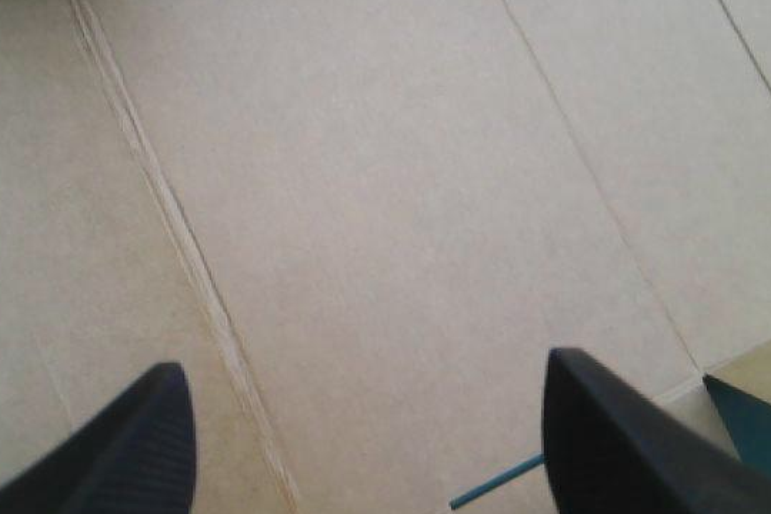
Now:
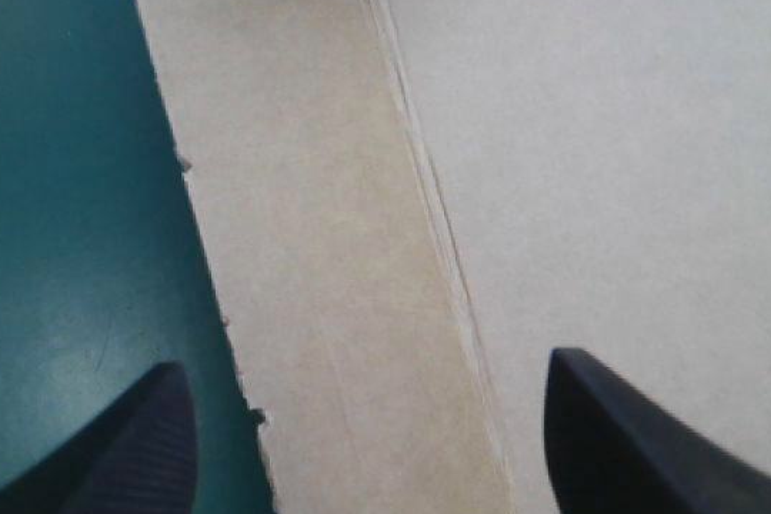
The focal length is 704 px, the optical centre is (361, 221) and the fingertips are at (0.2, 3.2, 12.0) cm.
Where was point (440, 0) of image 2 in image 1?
[162, 44]
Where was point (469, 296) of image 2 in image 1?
[229, 316]
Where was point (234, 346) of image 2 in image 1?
out of view
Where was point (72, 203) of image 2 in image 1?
out of view
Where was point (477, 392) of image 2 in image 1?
[249, 410]
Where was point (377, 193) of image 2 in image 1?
[110, 224]
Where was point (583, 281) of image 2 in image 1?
[338, 282]
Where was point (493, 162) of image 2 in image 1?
[234, 184]
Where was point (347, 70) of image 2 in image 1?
[67, 113]
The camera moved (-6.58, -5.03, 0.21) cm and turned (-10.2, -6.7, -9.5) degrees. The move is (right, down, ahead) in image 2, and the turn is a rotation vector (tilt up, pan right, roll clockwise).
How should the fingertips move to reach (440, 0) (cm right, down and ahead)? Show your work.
In image 1: (162, 44)
Lens distortion: small
Corrected for the turn = (162, 44) rotated by (10.2, 6.7, 9.5) degrees = (282, -116)
Disparity in x = 282 - 440 = -158 px
Pixels from centre = 282 - 361 = -79 px
Depth = (focal length * move right - pixels from centre * move ahead) / disparity = (704 * (-6.58) - (-79) * 0.21) / (-158) = (-4632.32 - (-16.59)) / (-158) = -4615.73 / (-158) = 29.2 cm
Right of the camera = (x - centre x) * depth / focal length = (440 - 361) * 29.2 / 704 = 3.3 cm
Down from the camera = (y - centre y) * depth / focal length = (0 - 221) * 29.2 / 704 = -9.2 cm
Offset = (right, down, depth) - fingertips = (3.3, -9.2, 29.2) - (0.2, 3.2, 12.0) = (3.1, -12.4, 17.2) cm
Would the fingertips close on that exact spot? no
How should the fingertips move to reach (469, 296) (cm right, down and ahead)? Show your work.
In image 1: (229, 316)
Lens distortion: small
Corrected for the turn = (229, 316) rotated by (10.2, 6.7, 9.5) degrees = (310, 174)
Disparity in x = 310 - 469 = -159 px
Pixels from centre = 310 - 361 = -51 px
Depth = (focal length * move right - pixels from centre * move ahead) / disparity = (704 * (-6.58) - (-51) * 0.21) / (-159) = (-4632.32 - (-10.71)) / (-159) = -4621.61 / (-159) = 29.1 cm
Right of the camera = (x - centre x) * depth / focal length = (469 - 361) * 29.1 / 704 = 4.5 cm
Down from the camera = (y - centre y) * depth / focal length = (296 - 221) * 29.1 / 704 = 3.1 cm
Offset = (right, down, depth) - fingertips = (4.5, 3.1, 29.1) - (0.2, 3.2, 12.0) = (4.3, -0.1, 17.1) cm
Would the fingertips close on that exact spot? no
